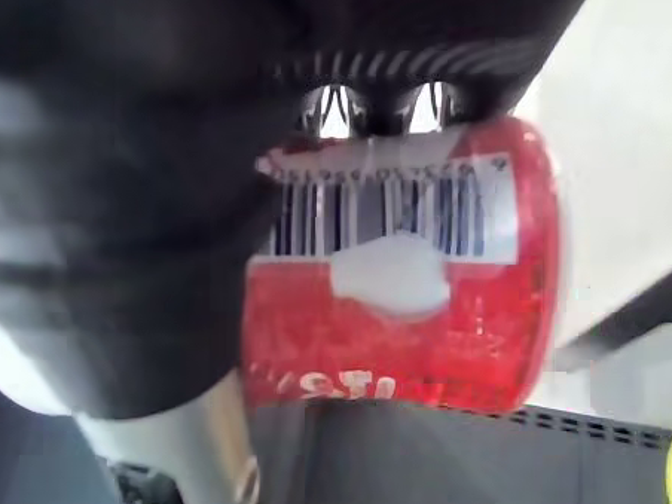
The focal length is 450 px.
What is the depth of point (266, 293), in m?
0.087
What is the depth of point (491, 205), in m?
0.080
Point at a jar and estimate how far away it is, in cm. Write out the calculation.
Location: (402, 298)
Endpoints: (400, 399), (408, 136)
Size in pixels = √((408 − 400)² + (399 − 136)²) = 263 px
Real size ≈ 5.2 cm
Depth = focal length × real size / size in pixels = 450 × 5.2 / 263 = 8.9 cm
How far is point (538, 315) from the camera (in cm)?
8.1
